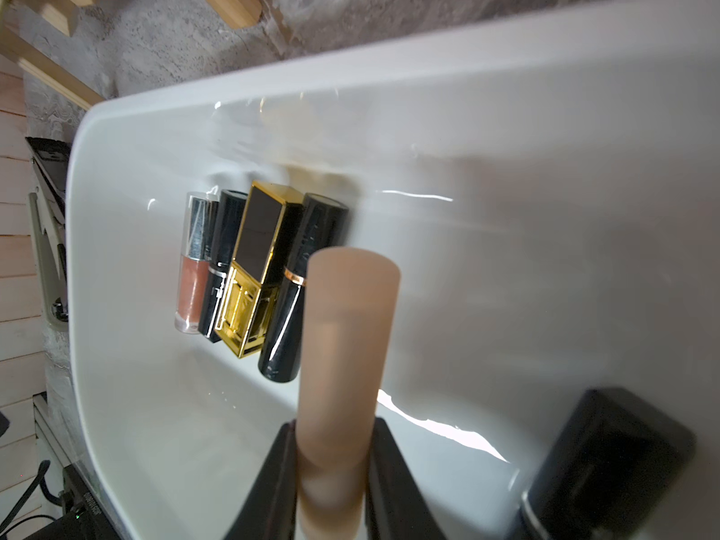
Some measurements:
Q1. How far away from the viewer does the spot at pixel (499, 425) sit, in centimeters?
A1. Estimated at 10.6 cm.

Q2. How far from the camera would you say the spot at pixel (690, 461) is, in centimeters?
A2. Somewhere near 8.2 cm.

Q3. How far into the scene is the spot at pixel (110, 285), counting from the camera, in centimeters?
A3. Maybe 15.5 cm.

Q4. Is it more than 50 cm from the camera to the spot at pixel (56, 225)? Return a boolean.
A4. False

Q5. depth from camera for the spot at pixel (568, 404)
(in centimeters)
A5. 9.5 cm, roughly.

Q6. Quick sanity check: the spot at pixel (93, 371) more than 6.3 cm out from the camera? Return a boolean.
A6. True

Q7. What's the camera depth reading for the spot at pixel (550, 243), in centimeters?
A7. Looks like 9.1 cm.

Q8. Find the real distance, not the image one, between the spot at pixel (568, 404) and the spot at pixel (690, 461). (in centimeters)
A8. Around 2.4 cm, point to point.

